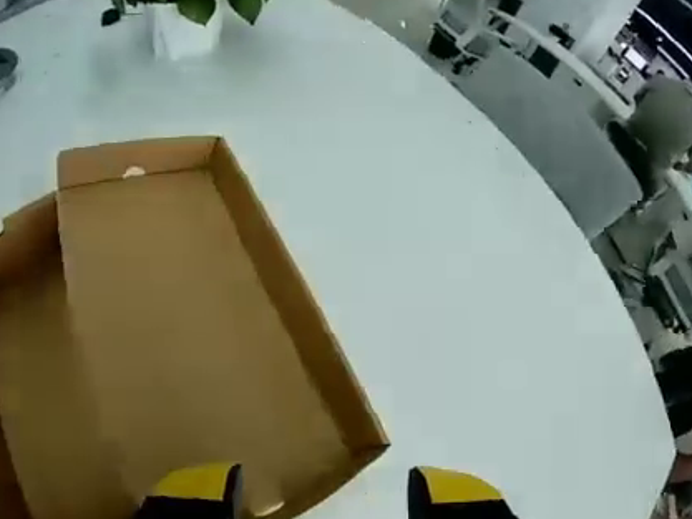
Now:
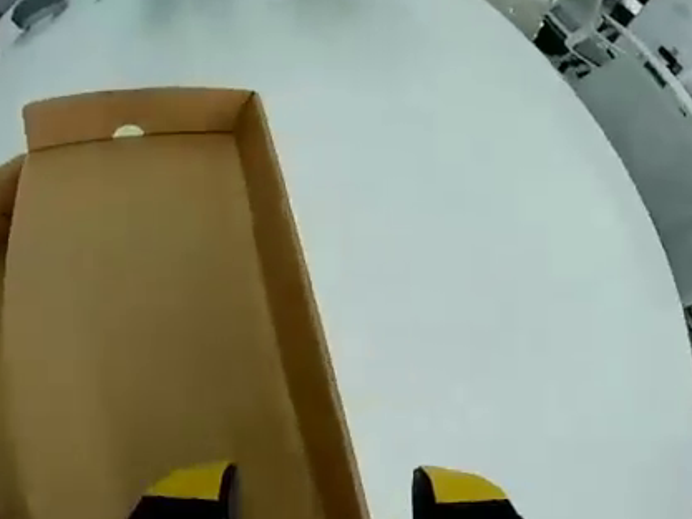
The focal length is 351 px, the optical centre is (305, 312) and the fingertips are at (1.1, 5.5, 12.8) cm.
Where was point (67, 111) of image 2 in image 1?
[88, 157]
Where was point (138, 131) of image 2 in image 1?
[141, 171]
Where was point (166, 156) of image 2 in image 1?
[165, 190]
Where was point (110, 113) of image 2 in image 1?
[120, 158]
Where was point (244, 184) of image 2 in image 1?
[226, 209]
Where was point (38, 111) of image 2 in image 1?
[68, 158]
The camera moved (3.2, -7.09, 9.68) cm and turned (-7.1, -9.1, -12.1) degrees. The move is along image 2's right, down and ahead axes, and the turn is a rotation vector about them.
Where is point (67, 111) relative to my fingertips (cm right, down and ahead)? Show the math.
Same point in image 1: (88, 157)
Lens distortion: too large to triangulate
Depth by eye ≈ 15.9 cm
Right of the camera ≈ -15.4 cm
Down from the camera ≈ -13.0 cm
Offset = (right, down, depth) − fingertips = (-15.4, -13.0, 15.9) − (1.1, 5.5, 12.8) = (-16.5, -18.5, 3.1) cm
Would the fingertips close on that exact spot? no
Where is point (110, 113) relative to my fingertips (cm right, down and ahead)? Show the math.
Same point in image 1: (120, 158)
Lens distortion: too large to triangulate
Depth by eye ≈ 17.6 cm
Right of the camera ≈ -12.8 cm
Down from the camera ≈ -13.0 cm
Offset = (right, down, depth) − fingertips = (-12.8, -13.0, 17.6) − (1.1, 5.5, 12.8) = (-13.9, -18.5, 4.8) cm
Would the fingertips close on that exact spot? no
